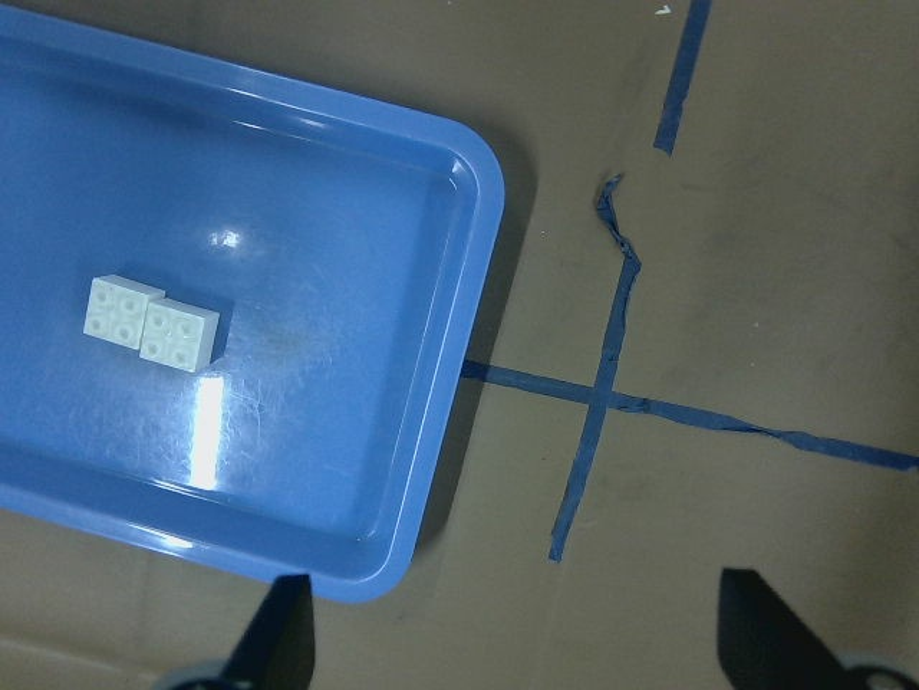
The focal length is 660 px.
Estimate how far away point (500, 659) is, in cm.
40.3
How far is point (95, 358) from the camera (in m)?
0.387
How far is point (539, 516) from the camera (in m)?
0.383
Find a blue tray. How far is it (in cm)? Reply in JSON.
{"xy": [313, 214], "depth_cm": 36.0}
